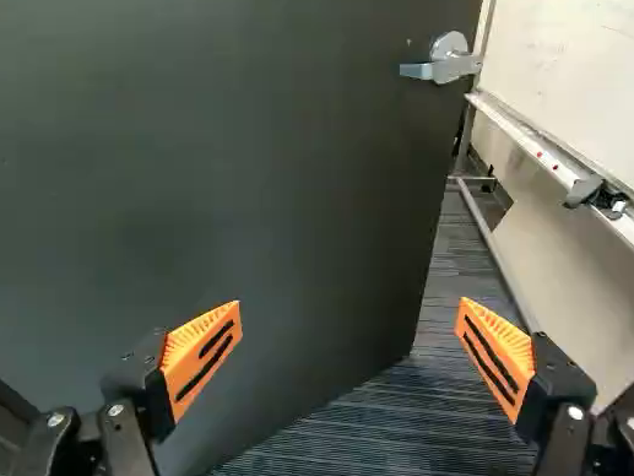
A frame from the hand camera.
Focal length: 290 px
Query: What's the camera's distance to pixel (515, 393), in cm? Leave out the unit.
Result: 11.5
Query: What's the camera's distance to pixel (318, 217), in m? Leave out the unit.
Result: 0.596
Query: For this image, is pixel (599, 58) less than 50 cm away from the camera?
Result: no
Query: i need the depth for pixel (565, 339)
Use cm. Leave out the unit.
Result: 95.6
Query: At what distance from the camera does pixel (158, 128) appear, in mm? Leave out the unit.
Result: 412
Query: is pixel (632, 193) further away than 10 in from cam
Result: yes
